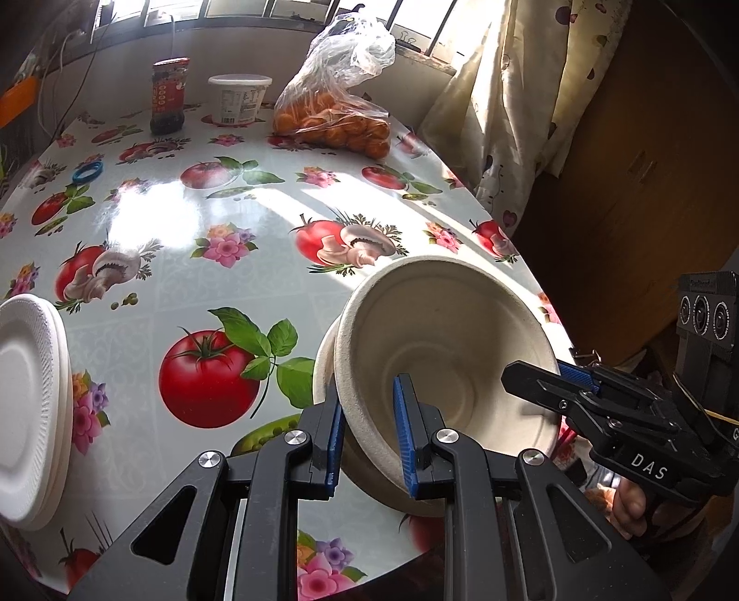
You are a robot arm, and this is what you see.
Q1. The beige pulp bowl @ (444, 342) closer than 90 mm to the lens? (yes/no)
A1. no

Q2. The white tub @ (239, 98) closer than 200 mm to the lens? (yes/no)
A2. no

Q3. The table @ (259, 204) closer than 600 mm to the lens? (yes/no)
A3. yes

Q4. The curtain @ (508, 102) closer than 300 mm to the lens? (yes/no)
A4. no

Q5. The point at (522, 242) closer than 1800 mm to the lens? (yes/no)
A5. yes

